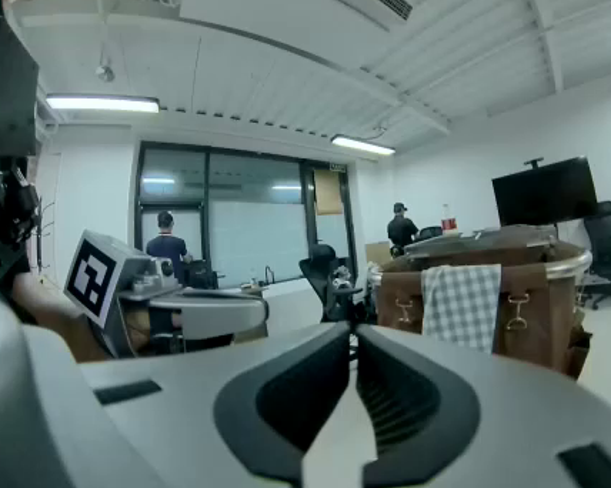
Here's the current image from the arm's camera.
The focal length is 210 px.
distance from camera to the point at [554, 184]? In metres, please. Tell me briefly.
The point at [554, 184] is at a depth of 1.368m.
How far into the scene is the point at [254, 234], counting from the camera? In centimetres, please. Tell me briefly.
The point at [254, 234] has a depth from the camera of 339.6cm.
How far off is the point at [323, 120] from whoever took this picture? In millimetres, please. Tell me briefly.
The z-distance from the camera to the point at [323, 120] is 2944mm.
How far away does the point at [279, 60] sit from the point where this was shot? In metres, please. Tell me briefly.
Measured from the camera, the point at [279, 60] is 1.730m away.
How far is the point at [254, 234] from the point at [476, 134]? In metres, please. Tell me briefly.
The point at [254, 234] and the point at [476, 134] are 3.839m apart.
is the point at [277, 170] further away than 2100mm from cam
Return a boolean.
True
